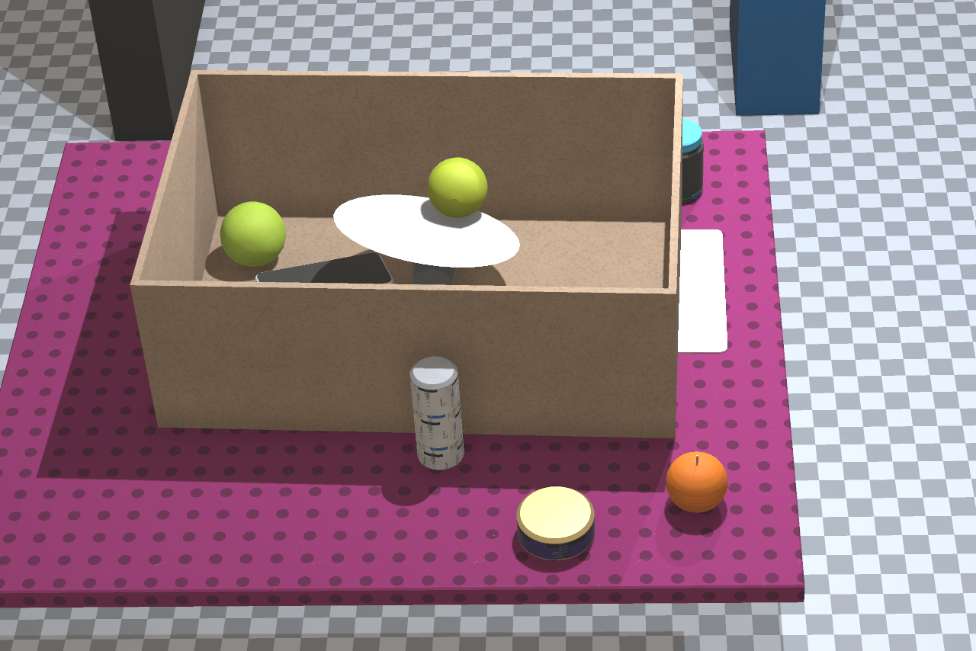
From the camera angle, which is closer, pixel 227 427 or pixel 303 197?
pixel 227 427

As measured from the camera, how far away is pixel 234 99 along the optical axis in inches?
115.48

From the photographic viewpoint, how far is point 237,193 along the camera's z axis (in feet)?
9.95

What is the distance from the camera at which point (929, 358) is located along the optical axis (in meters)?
3.73

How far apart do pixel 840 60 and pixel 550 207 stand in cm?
146.5

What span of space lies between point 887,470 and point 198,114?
1.24 meters

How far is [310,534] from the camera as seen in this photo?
2633mm

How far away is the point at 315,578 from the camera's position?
258.5 centimetres

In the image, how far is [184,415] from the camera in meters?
2.75

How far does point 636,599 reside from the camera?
101.05 inches

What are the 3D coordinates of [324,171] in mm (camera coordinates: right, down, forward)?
(-206, -193, 2999)

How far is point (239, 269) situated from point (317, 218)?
0.433 feet

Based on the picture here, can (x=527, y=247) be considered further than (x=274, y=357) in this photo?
Yes

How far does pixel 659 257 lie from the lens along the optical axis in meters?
2.95

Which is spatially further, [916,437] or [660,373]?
[916,437]

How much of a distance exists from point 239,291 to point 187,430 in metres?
0.23

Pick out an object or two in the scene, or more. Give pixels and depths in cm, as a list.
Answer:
- plate (425, 232): 286.8 cm

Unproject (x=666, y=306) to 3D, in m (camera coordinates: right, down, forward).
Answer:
(0.194, -0.021, 2.583)
